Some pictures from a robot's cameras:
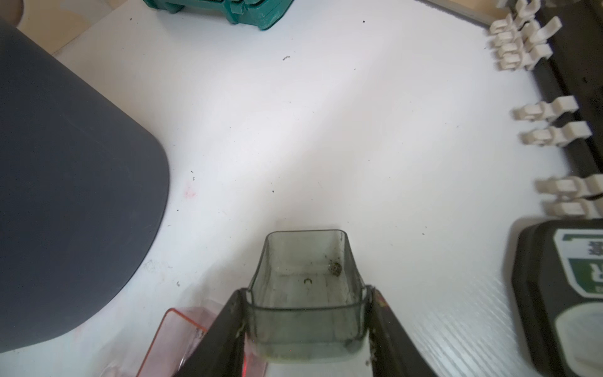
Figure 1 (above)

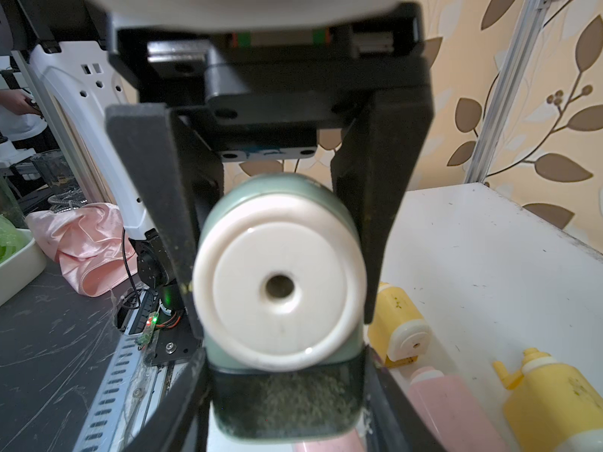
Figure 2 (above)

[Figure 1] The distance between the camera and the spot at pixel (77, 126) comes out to 5 inches.
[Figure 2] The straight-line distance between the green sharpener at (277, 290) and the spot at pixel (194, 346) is 13 inches.
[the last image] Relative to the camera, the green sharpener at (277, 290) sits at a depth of 3 inches.
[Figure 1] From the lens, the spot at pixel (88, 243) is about 5 inches away.
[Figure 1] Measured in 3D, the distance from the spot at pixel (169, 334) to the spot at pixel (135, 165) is 5 inches.
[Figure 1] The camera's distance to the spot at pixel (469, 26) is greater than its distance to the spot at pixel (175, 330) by 2 inches.
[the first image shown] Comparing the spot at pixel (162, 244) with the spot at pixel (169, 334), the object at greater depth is the spot at pixel (162, 244).
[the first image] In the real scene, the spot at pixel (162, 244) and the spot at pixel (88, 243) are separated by 2 inches, point to point.
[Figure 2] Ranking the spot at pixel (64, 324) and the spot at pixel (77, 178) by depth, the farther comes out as the spot at pixel (77, 178).
